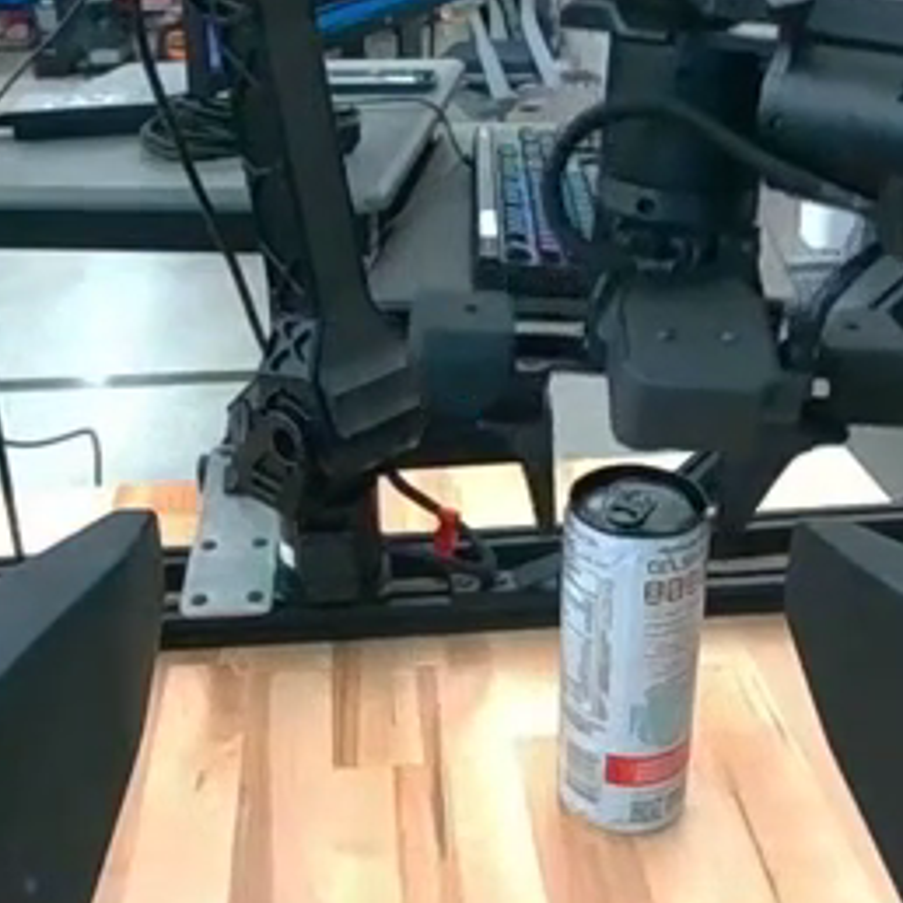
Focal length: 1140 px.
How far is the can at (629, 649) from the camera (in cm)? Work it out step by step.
Physical size: about 5.4 cm
Edge pixels: (562, 645), (698, 655)
Size in pixels = sqrt((698 - 562)^2 + (655 - 645)^2) = 136 px
Depth = focal length * physical size / size in pixels = 1140 * 5.4 / 136 = 45.3 cm
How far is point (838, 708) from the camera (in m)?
0.10
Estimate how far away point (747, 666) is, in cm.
58.6
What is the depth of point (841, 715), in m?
0.10
